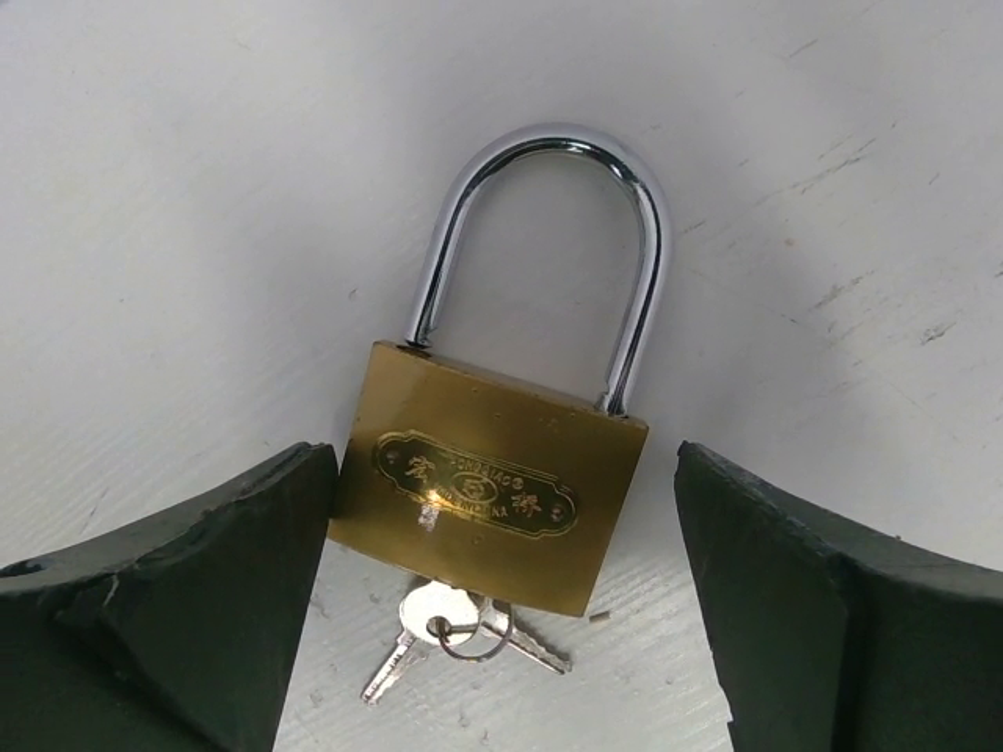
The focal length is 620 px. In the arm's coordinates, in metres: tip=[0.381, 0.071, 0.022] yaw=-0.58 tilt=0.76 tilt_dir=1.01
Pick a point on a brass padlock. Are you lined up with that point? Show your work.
Brass padlock: pixel (486, 481)
Where the gripper would land, going straight down: (502, 456)
Offset right in the image ≈ -0.003 m
Offset up in the image ≈ -0.003 m
Image right, in the arm's axes = (cos(yaw), sin(yaw)) = (cos(-0.58), sin(-0.58)) = (0.836, -0.548)
Image up, in the arm's axes = (-sin(yaw), cos(yaw)) = (0.548, 0.836)
Move = offset right × image right + offset up × image up = -0.003 × (0.836, -0.548) + (-0.003) × (0.548, 0.836) = (-0.004, -0.001) m
New position = tip + move = (0.381, 0.071) + (-0.004, -0.001) = (0.377, 0.070) m
Distance to move = √((-0.004)² + (-0.001)²) = 0.004 m
Lined up (within 0.02 m)? 0.004 < 0.02, so yes
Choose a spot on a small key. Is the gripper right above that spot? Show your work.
Small key: pixel (492, 619)
Where the gripper would land, going straight down: (502, 456)
Offset right in the image ≈ -0.002 m
Offset up in the image ≈ -0.047 m
Image right, in the arm's axes = (cos(yaw), sin(yaw)) = (cos(-0.58), sin(-0.58)) = (0.836, -0.548)
Image up, in the arm's axes = (-sin(yaw), cos(yaw)) = (0.548, 0.836)
Move = offset right × image right + offset up × image up = -0.002 × (0.836, -0.548) + (-0.047) × (0.548, 0.836) = (-0.027, -0.038) m
New position = tip + move = (0.381, 0.071) + (-0.027, -0.038) = (0.354, 0.033) m
Distance to move = √((-0.027)² + (-0.038)²) = 0.047 m
Lined up (within 0.02 m)? 0.047 ≥ 0.02, so no
